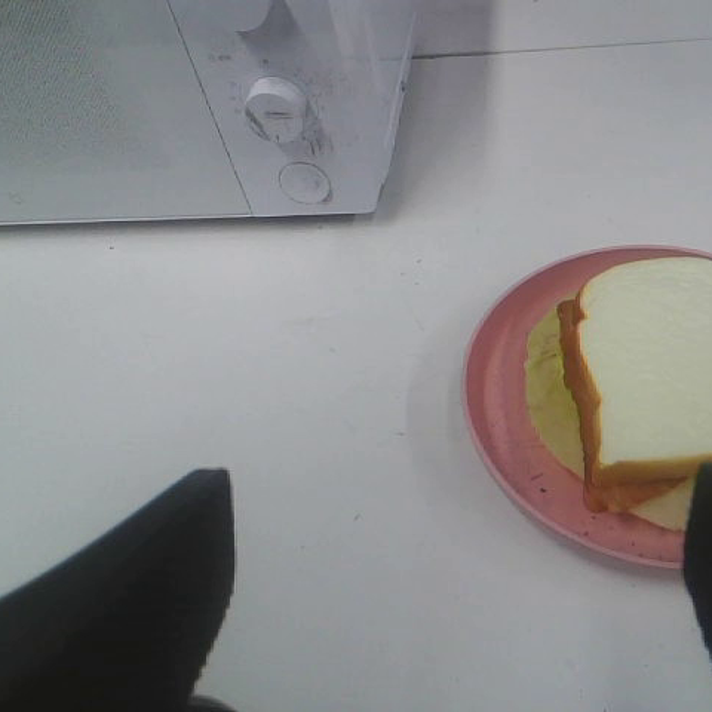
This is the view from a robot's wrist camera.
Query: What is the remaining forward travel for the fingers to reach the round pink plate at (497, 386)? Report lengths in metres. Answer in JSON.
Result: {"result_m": 0.283}
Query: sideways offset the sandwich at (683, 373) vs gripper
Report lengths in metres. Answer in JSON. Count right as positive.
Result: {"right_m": 0.116}
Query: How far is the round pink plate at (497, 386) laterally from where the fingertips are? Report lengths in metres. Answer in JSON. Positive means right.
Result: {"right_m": 0.028}
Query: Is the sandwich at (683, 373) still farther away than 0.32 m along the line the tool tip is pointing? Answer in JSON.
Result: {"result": false}
